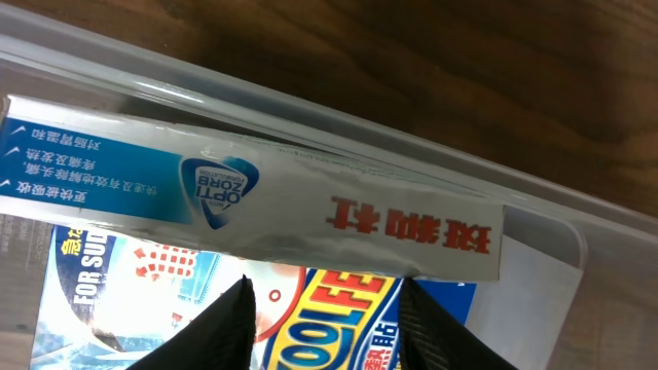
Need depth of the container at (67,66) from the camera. The container at (67,66) sits about 13.1 centimeters away.
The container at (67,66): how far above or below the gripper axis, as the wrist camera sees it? Just 5.9 centimeters up.
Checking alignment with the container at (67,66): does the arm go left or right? Left, no doubt.
